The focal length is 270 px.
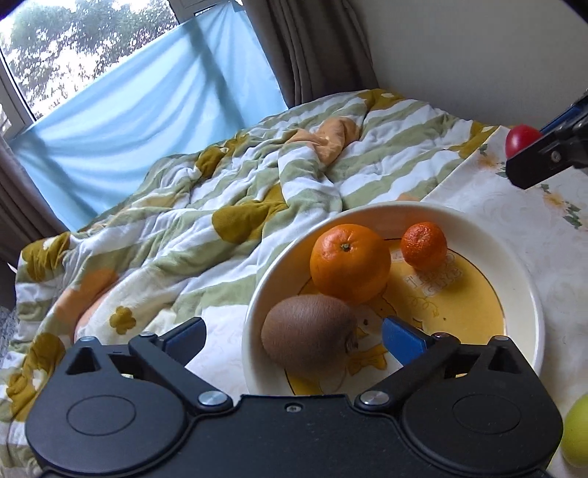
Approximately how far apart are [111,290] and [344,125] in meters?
0.768

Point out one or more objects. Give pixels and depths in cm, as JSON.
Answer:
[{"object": "cream yellow-centred bowl", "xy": [522, 291], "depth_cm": 13.0}, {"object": "fuzzy brown kiwi", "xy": [309, 336], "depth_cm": 15.1}]

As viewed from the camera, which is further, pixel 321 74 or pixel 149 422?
pixel 321 74

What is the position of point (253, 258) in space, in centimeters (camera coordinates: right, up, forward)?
(-7.8, -0.3, 52.8)

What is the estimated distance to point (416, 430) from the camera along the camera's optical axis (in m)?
0.046

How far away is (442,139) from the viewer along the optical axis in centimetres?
59.8

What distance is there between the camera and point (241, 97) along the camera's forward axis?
3.776 feet

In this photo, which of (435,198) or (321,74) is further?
(321,74)

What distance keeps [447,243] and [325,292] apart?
0.345 ft

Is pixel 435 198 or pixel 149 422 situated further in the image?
pixel 435 198

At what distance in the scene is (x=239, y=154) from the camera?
33.55 inches

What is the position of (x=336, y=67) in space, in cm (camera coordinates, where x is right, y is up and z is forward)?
(19.6, 89.1, 105.5)

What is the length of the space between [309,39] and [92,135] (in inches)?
42.27

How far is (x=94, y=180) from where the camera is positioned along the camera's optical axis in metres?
1.046

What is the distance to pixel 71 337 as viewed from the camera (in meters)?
0.553

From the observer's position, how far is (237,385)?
18.6 centimetres

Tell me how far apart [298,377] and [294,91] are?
1.272 metres

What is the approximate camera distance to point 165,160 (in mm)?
994
